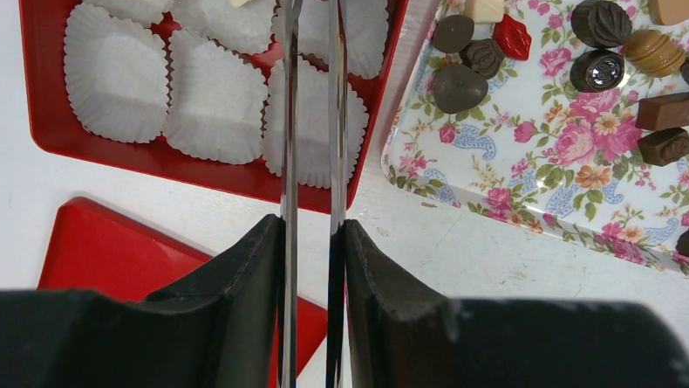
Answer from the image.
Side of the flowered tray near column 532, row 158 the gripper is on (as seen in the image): left
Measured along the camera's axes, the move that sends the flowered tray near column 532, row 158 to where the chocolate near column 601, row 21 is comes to 15 millimetres to the right, 80 millimetres up and 50 millimetres back.
